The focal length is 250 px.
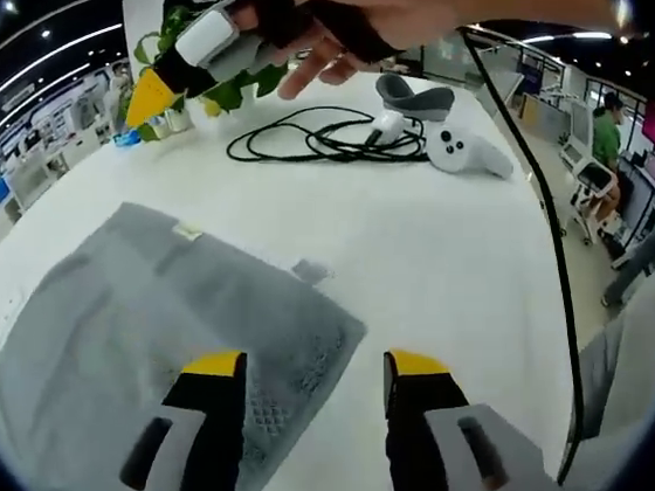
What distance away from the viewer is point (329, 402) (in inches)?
4.58

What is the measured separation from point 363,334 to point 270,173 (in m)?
0.219

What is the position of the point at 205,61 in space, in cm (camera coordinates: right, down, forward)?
(-6.3, -9.5, 9.1)

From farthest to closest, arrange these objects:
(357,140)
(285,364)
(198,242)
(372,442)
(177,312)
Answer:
1. (357,140)
2. (198,242)
3. (177,312)
4. (285,364)
5. (372,442)

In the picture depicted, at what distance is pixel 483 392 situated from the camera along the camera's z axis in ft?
0.361

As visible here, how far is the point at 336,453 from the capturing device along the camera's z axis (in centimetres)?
9.5

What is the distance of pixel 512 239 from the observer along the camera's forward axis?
7.93 inches

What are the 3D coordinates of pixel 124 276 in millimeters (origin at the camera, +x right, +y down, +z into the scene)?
(-191, 30, 175)

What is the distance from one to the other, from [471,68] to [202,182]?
20.798 feet

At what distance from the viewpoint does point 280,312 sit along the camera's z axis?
0.157 m

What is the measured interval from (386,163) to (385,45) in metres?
0.186

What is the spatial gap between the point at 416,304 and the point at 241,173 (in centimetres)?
25.2

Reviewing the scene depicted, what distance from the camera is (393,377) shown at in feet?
0.278

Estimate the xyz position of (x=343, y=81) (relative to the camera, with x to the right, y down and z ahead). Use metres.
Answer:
(0.012, -0.123, 0.156)

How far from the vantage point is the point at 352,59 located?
144mm

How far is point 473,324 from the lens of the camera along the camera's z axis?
14.5 centimetres

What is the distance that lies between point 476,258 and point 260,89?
0.461 m

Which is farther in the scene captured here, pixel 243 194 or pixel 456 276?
pixel 243 194

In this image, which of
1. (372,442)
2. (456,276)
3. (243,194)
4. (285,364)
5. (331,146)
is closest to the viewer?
(372,442)

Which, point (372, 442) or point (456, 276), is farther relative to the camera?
point (456, 276)

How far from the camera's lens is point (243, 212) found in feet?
0.768

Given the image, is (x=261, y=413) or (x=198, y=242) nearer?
(x=261, y=413)

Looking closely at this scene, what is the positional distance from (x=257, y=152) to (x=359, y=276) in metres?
0.255
